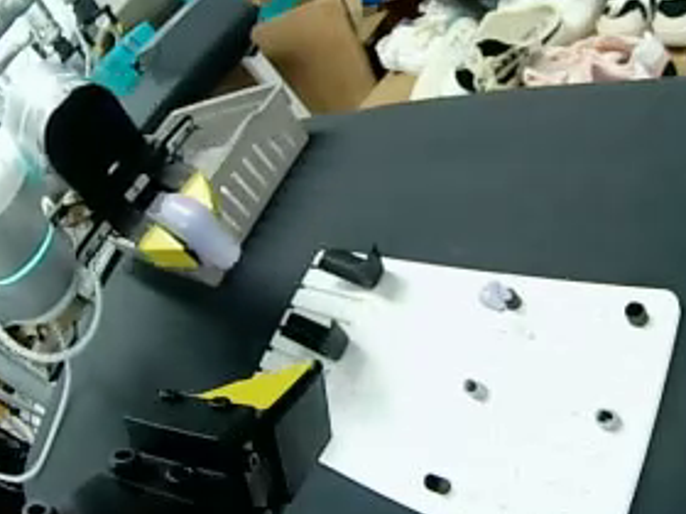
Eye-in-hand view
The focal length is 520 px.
Prompt: How far is the board at (486, 424) from me, looking through this camera? [inches]
Response: Around 10.7 inches

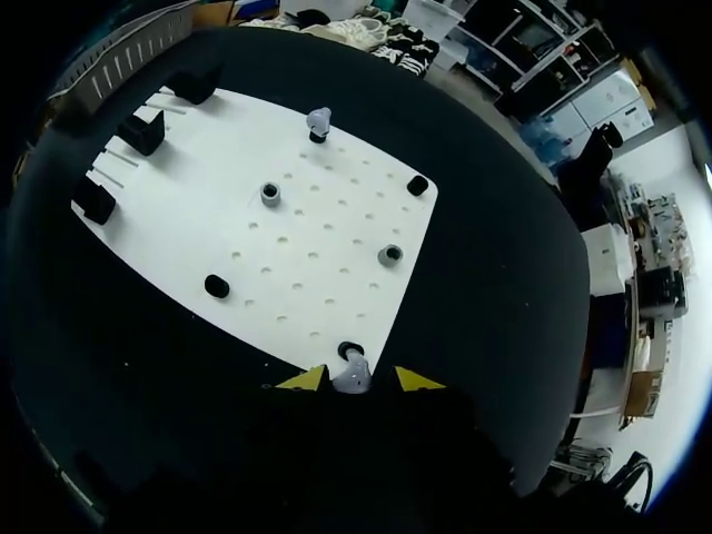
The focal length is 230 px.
Prompt: How far is the surface at (503, 437) from me, looking through this camera? [inches]
Response: Around 6.5 inches

